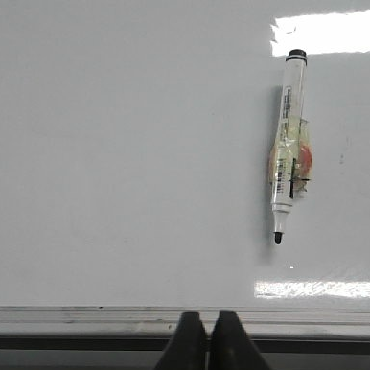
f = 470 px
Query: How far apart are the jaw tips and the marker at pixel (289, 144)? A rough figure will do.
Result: approx. 23 cm
